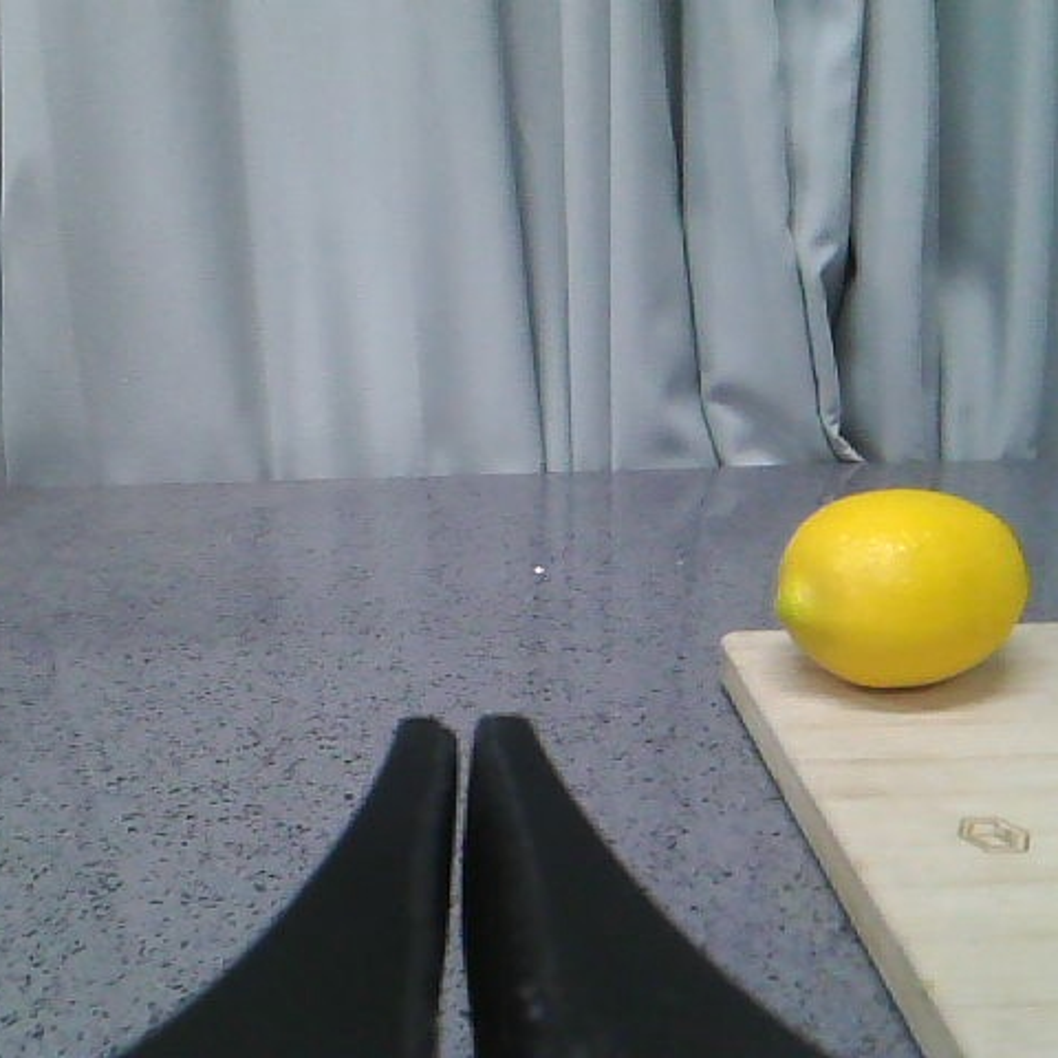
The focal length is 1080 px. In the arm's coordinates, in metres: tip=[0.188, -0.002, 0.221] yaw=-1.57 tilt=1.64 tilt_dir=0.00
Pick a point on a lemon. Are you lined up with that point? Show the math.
Lemon: pixel (900, 583)
Where the gripper would land, going straight down: below the image
Error right in the image: about 0.138 m
Error up in the image: about 0.210 m
Image right, in the arm's axes = (cos(yaw), sin(yaw)) = (cos(-1.57), sin(-1.57)) = (0.001, -1.000)
Image up, in the arm's axes = (-sin(yaw), cos(yaw)) = (1.000, 0.001)
Move = error right * image right + error up * image up = 0.138 * (0.001, -1.000) + 0.210 * (1.000, 0.001) = (0.210, -0.138) m
New position = tip + move = (0.188, -0.002) + (0.210, -0.138) = (0.398, -0.140) m
Length of the move = sqrt(0.210^2 + (-0.138)^2) = 0.251 m
Lined up (within 0.02 m)? 0.251 >= 0.02, so no
